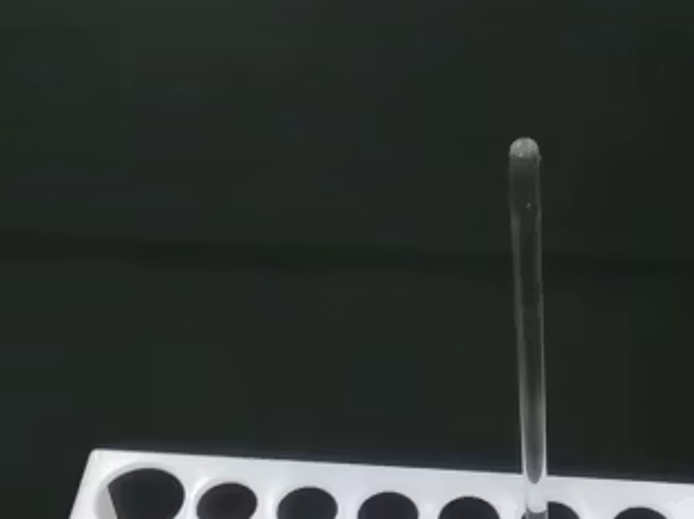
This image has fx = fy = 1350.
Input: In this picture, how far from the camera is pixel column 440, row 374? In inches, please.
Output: 24.6 inches
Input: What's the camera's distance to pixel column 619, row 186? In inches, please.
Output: 28.0 inches
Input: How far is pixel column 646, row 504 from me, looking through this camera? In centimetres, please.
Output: 46.2 centimetres
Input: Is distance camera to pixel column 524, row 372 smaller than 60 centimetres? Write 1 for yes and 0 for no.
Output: 1
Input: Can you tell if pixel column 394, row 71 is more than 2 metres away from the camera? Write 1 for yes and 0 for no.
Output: 0
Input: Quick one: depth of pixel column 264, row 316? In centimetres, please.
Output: 65.7 centimetres
